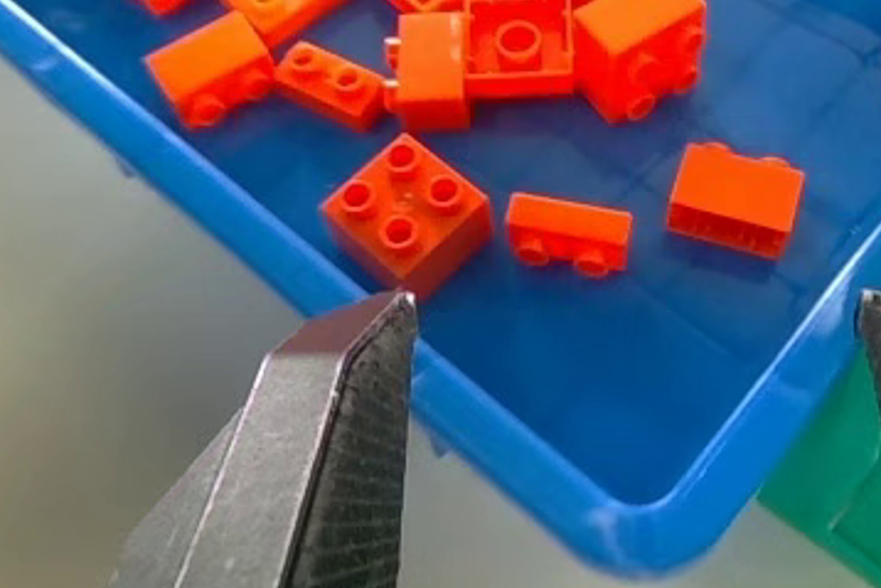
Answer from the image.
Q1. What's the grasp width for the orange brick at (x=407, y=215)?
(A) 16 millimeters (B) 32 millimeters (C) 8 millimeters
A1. (B) 32 millimeters

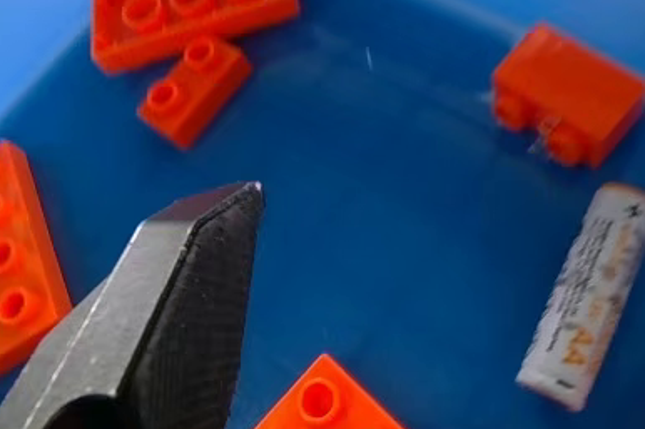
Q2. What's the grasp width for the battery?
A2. 14 millimeters.

